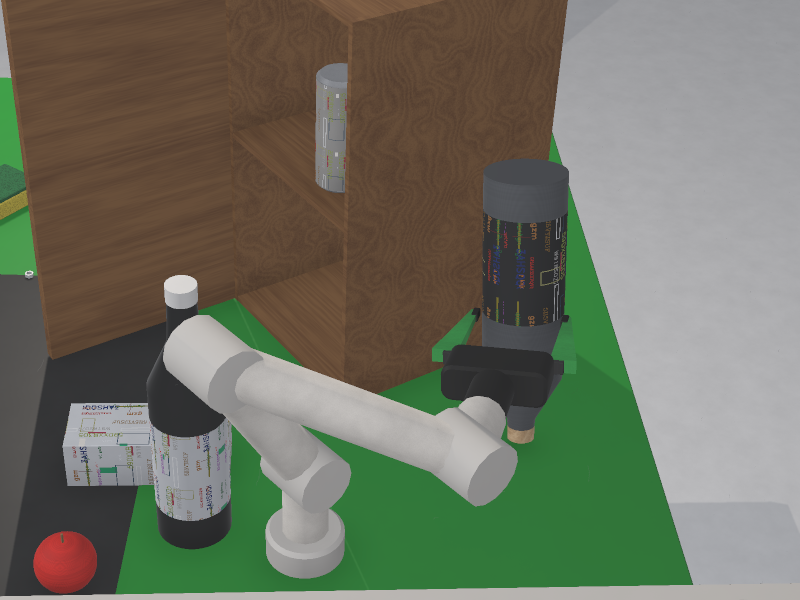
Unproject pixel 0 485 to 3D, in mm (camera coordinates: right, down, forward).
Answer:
(-423, 196, 1465)

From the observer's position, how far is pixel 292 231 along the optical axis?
5.738ft

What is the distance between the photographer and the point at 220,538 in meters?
1.412

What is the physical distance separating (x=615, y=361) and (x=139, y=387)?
57.1cm

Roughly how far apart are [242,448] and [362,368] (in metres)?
0.164

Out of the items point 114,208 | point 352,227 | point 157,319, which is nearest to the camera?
point 352,227

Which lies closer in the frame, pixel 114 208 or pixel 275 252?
pixel 114 208

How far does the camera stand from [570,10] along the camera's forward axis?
4.553m

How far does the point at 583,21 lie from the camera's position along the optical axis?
4485mm

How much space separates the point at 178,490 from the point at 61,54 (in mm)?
470

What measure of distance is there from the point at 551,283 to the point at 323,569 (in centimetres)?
37.3

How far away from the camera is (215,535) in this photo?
1404mm

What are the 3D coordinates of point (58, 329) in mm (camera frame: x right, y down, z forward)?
(-400, 35, 1619)

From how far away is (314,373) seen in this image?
118.2 cm

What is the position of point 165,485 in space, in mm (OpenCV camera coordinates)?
(-231, 182, 1360)

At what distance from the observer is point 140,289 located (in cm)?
165.9

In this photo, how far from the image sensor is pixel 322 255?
5.908ft

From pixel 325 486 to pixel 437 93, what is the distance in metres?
0.420

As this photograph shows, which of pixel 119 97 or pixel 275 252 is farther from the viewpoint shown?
pixel 275 252

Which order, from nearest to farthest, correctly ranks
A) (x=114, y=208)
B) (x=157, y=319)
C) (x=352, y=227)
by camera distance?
(x=352, y=227)
(x=114, y=208)
(x=157, y=319)

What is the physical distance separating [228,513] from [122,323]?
35.8 centimetres

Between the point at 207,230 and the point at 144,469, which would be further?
the point at 207,230

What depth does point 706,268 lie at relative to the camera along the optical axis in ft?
10.947
